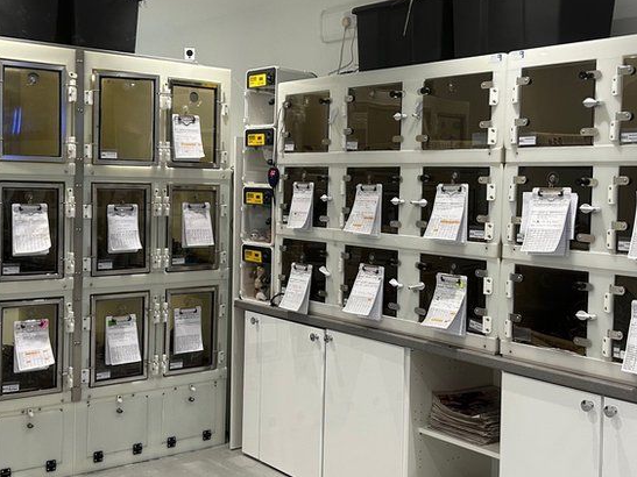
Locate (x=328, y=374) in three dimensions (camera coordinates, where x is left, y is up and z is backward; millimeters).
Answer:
(-53, -664, -3827)

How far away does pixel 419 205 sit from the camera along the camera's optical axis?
3.37 m

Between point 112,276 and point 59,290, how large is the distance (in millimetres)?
281

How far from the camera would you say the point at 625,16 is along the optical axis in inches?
130

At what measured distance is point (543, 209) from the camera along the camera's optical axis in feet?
9.47

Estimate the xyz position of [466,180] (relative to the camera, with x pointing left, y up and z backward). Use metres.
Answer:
(-0.62, 0.24, -3.24)

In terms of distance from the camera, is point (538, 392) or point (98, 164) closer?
point (538, 392)

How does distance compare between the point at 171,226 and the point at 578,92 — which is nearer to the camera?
the point at 578,92

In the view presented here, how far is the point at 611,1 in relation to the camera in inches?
122

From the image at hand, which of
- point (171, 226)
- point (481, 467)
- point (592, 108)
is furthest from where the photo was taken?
point (171, 226)

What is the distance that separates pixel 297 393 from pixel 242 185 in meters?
1.23

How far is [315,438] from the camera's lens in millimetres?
3933

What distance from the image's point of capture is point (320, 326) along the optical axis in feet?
12.7

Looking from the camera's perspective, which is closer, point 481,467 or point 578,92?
point 578,92

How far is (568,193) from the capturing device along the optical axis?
2.83 metres

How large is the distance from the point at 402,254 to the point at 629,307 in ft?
3.51

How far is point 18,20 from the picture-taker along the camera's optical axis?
393cm

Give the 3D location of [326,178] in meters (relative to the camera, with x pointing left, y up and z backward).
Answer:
(-0.04, 0.30, -3.91)

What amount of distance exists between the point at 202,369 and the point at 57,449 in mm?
889

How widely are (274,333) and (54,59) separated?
1.81 metres

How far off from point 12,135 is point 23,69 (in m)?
0.34

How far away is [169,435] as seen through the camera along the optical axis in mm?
4485

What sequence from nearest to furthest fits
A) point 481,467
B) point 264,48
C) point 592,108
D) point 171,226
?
point 592,108, point 481,467, point 171,226, point 264,48
